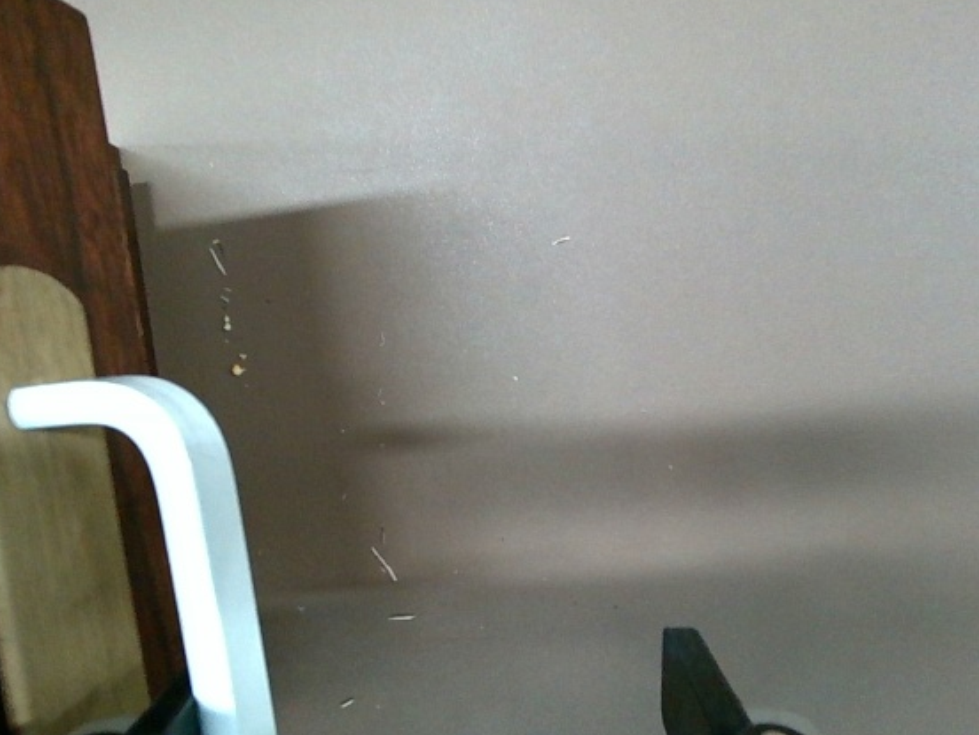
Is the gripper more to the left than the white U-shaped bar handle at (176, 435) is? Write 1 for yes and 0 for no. 0
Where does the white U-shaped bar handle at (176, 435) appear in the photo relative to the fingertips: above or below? above
